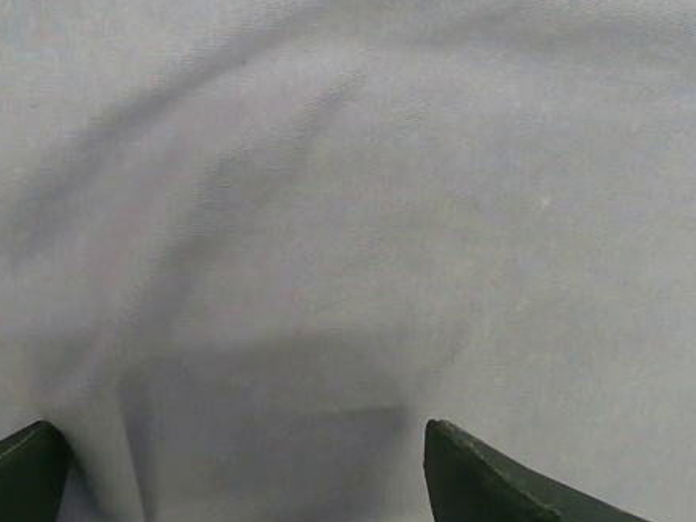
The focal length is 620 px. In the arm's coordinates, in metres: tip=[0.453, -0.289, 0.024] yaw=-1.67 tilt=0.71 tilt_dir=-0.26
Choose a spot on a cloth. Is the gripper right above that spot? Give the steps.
Cloth: pixel (267, 232)
Going straight down, the gripper lands at: (239, 420)
Error right in the image: about 0.007 m
Error up in the image: about 0.048 m
Image right, in the arm's axes = (cos(yaw), sin(yaw)) = (cos(-1.67), sin(-1.67)) = (-0.099, -0.995)
Image up, in the arm's axes = (-sin(yaw), cos(yaw)) = (0.995, -0.099)
Move = error right * image right + error up * image up = 0.007 * (-0.099, -0.995) + 0.048 * (0.995, -0.099) = (0.047, -0.012) m
Target = tip + move = (0.453, -0.289) + (0.047, -0.012) = (0.500, -0.301) m
Length of the move = sqrt(0.047^2 + (-0.012)^2) = 0.049 m
Lined up (within 0.02 m)? 0.049 >= 0.02, so no
